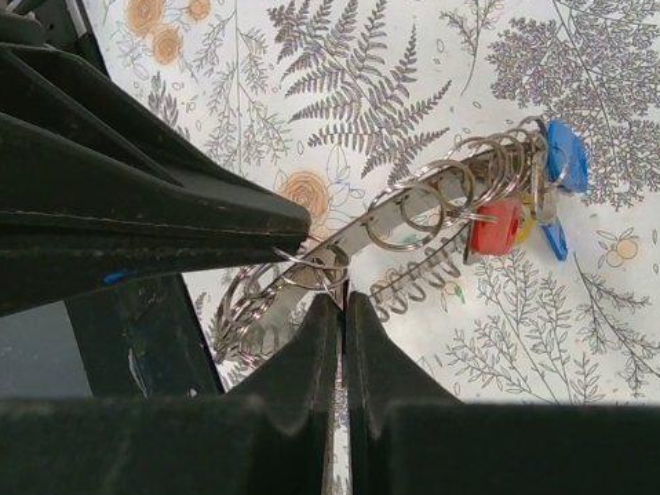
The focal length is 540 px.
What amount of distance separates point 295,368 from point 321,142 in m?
0.274

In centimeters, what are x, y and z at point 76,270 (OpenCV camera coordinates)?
(-5.0, 0.5, 10.8)

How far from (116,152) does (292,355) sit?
0.206 ft

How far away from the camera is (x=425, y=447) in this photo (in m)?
0.033

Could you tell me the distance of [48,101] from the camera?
0.120 meters

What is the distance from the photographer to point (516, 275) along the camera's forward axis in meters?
0.293

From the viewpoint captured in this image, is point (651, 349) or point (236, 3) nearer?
point (651, 349)

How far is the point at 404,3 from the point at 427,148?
9.2cm

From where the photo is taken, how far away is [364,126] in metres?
0.337

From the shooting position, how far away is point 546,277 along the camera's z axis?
0.286 m

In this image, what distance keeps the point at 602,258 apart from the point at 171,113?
0.314 metres

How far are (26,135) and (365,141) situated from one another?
0.260 meters

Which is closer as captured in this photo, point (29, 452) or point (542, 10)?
point (29, 452)

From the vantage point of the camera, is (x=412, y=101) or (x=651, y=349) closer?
(x=651, y=349)

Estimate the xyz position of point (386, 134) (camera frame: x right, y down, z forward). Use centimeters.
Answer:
(3.5, -6.9, 33.0)

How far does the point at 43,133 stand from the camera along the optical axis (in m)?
0.095

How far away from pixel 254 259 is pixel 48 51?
7.2 centimetres

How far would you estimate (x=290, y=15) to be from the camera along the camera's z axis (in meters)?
0.365

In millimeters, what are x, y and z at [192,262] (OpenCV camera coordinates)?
(-31, 3, 123)

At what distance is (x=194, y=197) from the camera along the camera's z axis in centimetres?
11.7

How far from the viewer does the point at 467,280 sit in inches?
12.03

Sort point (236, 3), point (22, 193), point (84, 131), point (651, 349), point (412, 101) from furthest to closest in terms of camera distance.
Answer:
point (236, 3), point (412, 101), point (651, 349), point (84, 131), point (22, 193)

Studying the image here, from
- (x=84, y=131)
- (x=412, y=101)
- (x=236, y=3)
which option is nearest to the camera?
(x=84, y=131)
